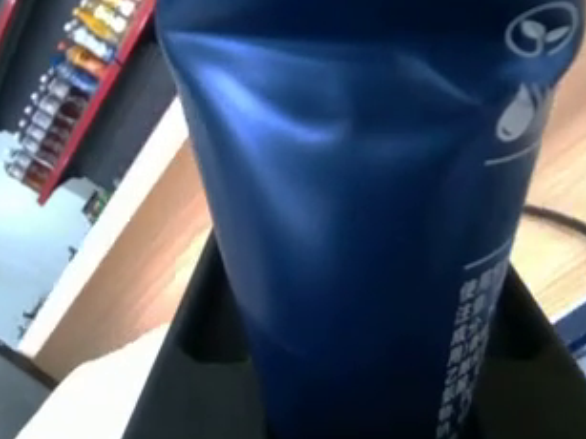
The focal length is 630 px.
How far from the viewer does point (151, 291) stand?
0.657 meters

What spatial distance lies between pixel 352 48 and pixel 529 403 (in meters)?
0.051

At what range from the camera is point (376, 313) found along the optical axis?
0.186ft

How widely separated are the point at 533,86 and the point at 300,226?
0.022m

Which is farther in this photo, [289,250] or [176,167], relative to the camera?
[176,167]

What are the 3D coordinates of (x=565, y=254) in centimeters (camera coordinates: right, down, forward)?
(12.1, 1.5, 27.6)

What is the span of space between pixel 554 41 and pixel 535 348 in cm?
5.0

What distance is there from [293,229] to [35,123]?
2068 millimetres

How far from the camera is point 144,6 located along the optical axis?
1746 millimetres

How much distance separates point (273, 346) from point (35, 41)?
2.072 metres

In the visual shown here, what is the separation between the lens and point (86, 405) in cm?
38.6

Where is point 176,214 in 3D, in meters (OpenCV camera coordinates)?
(-0.110, -0.005, 0.595)

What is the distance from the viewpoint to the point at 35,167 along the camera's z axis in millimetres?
2003

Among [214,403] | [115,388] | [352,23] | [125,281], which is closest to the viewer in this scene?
[352,23]

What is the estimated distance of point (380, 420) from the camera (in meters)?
0.065

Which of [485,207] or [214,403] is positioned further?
[214,403]

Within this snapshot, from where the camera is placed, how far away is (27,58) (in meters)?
1.927

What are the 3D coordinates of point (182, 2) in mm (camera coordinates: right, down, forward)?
(-9, -17, 49)

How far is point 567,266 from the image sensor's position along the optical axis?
0.891ft

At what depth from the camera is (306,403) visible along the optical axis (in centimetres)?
6.5

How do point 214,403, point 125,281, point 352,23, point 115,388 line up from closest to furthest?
point 352,23
point 214,403
point 115,388
point 125,281

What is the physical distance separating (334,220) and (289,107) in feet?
0.033

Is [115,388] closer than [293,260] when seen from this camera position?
No
